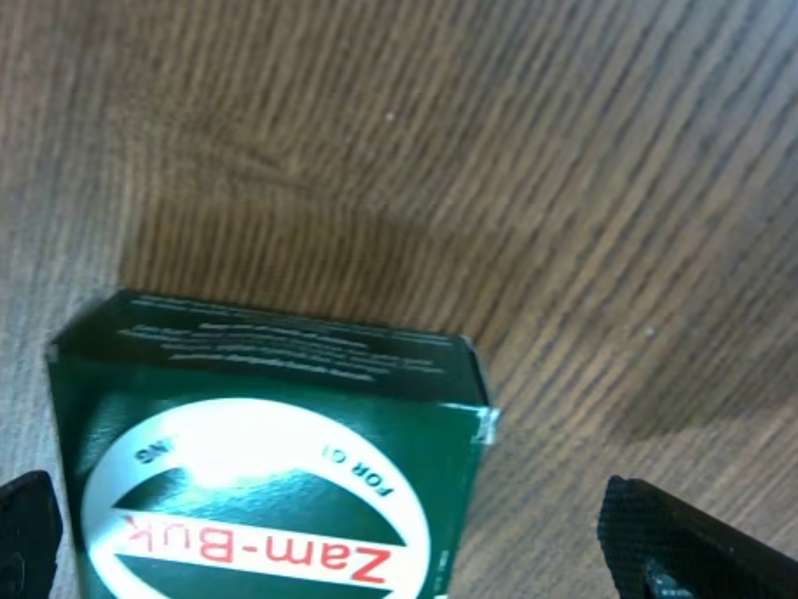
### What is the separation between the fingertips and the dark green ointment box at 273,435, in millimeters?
21 mm

